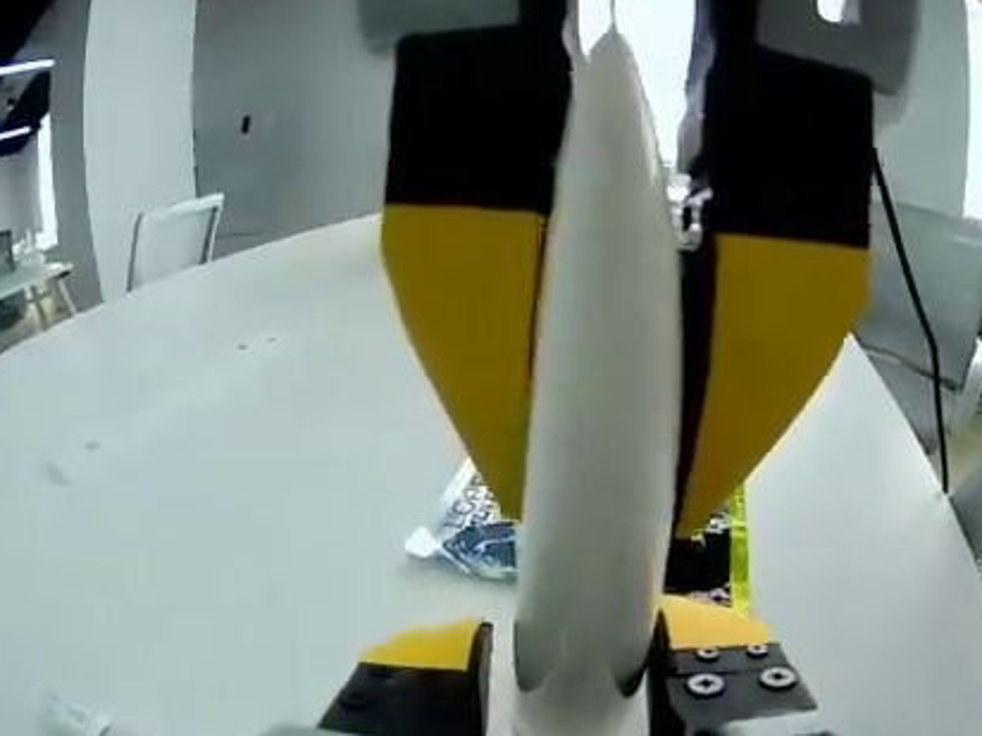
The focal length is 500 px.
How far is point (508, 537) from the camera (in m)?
0.230
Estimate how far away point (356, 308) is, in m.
0.560
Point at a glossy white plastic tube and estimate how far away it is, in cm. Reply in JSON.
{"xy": [597, 377], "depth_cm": 5.4}
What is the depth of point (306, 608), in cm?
18.4
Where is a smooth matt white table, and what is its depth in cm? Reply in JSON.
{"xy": [137, 520], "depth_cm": 21.4}
